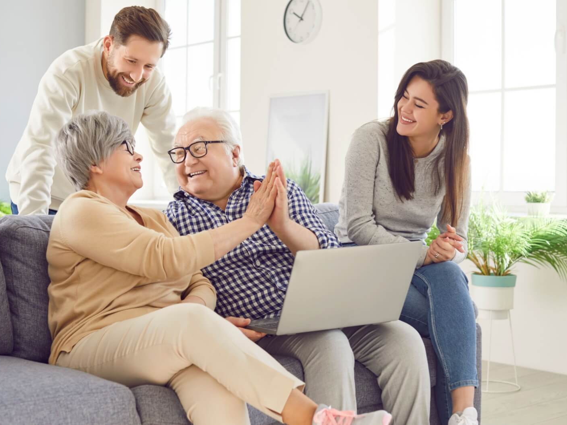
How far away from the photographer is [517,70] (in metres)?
3.92

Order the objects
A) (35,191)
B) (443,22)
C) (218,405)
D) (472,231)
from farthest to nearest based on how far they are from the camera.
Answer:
(443,22), (472,231), (35,191), (218,405)

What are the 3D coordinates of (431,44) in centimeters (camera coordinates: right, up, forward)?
(92, 105, 421)

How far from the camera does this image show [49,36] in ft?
18.5

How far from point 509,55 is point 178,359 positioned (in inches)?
123

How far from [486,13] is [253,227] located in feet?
9.36

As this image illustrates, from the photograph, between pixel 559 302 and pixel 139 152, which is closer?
pixel 559 302

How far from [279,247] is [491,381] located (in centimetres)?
178

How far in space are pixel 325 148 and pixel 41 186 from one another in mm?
2268

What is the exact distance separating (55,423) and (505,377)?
2.65 meters

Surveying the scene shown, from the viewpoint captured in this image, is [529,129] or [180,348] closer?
[180,348]

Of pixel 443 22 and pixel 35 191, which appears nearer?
pixel 35 191

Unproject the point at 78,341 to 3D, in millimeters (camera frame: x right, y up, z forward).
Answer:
(-519, -326, 1687)

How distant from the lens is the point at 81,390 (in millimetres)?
1469

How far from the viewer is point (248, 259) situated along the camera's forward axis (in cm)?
213

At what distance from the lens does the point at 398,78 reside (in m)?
4.09

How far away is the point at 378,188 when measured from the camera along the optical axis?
2.41 meters

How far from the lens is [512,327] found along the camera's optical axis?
3.72 meters

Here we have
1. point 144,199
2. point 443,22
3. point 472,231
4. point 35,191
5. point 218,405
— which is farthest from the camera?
point 144,199

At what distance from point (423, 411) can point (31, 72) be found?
4705 mm

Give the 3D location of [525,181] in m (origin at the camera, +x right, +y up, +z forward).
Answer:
(1.39, 0.18, 3.89)

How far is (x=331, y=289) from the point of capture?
1767 millimetres

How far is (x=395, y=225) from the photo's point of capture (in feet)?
7.99
